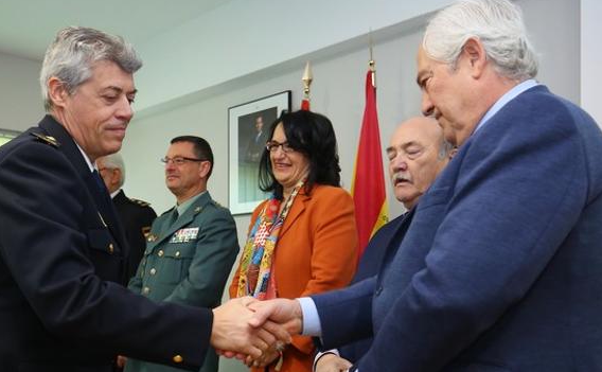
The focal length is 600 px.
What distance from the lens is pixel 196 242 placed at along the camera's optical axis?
2781mm

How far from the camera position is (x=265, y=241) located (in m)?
2.39

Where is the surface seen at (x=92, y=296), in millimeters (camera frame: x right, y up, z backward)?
(-408, -216, -1176)

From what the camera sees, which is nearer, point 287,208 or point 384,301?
point 384,301

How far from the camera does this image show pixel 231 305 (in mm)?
1482

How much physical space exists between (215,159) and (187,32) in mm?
1050

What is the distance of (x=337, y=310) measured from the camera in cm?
141

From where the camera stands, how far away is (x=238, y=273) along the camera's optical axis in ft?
8.31

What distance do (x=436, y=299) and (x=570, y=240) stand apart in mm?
231

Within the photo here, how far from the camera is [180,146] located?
10.4 ft

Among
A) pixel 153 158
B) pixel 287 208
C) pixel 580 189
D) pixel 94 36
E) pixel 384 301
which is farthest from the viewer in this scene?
pixel 153 158

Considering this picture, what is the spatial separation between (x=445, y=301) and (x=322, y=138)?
1.65 meters

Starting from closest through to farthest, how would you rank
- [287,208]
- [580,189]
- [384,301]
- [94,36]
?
1. [580,189]
2. [384,301]
3. [94,36]
4. [287,208]

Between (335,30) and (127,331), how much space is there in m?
2.48

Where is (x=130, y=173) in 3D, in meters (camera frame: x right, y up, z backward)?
(-1.51, 0.11, -5.32)

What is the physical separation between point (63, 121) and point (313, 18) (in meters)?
2.30

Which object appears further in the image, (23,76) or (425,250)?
(23,76)

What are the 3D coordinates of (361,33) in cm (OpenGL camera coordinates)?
(32, 80, -317)

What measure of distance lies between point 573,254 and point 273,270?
150 cm

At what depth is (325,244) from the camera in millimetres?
2194

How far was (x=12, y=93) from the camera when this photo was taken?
5.23m

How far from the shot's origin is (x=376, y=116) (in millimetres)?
2901

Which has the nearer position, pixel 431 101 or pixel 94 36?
pixel 431 101
